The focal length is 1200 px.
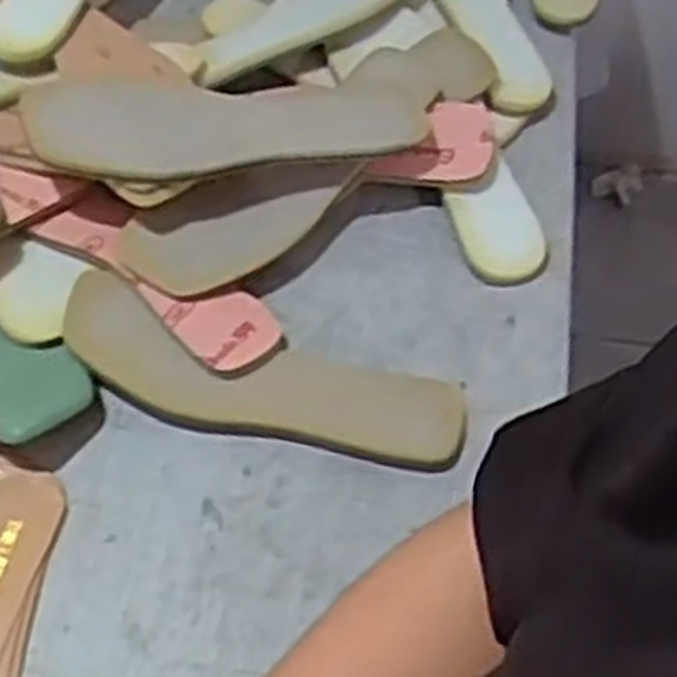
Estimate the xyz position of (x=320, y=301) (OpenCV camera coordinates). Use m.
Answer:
(-0.011, -0.023, 0.744)

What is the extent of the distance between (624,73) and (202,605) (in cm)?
99.8

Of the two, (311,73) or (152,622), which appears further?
(311,73)

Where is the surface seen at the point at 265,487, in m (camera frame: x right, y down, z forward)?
(-0.042, 0.085, 0.687)

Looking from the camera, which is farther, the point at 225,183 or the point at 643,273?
the point at 643,273

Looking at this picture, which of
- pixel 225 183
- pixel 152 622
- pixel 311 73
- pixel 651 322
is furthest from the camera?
pixel 651 322

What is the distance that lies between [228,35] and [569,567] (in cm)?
59.3

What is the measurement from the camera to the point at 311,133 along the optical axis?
718mm

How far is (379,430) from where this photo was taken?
69.1 centimetres

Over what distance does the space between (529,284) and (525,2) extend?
0.733ft

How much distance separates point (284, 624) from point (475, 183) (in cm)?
29.6

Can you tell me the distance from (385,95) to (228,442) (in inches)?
9.51

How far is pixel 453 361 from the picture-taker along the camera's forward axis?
0.72 metres

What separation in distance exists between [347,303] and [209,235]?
0.09m

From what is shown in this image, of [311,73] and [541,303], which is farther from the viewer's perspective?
[311,73]

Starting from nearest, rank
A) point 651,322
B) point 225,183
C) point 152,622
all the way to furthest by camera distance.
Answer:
point 152,622 → point 225,183 → point 651,322

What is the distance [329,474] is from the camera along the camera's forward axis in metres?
0.69

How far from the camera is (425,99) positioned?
0.77 meters

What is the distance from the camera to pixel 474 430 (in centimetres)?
70.0

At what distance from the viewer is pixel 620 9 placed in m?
1.31

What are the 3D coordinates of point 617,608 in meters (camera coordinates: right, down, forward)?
(0.069, 0.066, 0.301)

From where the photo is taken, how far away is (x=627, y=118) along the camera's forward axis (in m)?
1.55

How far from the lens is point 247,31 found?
833mm
